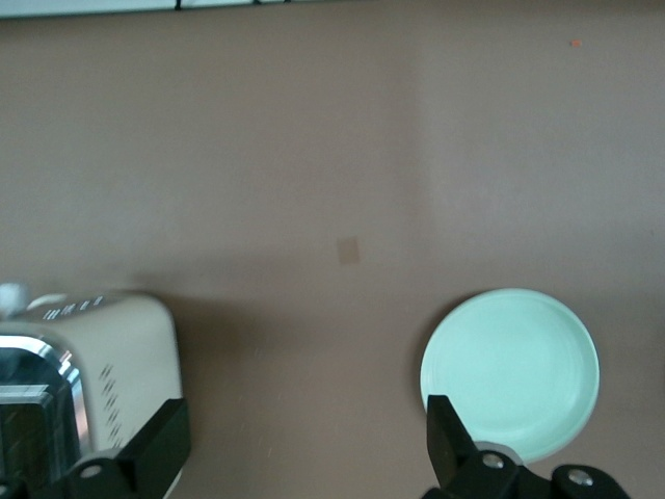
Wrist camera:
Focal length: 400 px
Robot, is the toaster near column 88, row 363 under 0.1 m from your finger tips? no
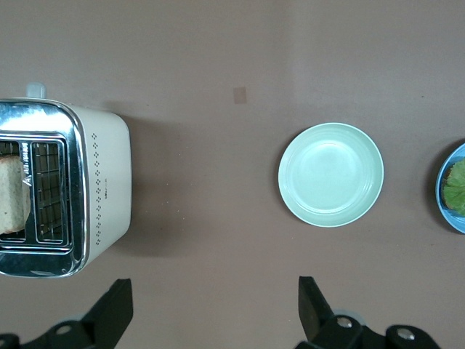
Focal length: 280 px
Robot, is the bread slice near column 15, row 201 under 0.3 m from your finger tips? no
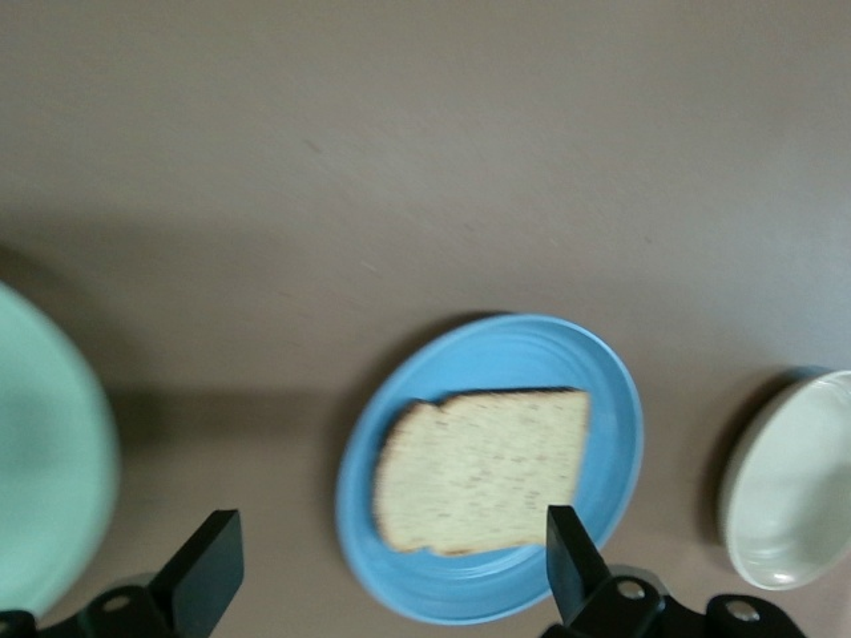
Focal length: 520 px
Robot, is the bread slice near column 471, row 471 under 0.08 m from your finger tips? no
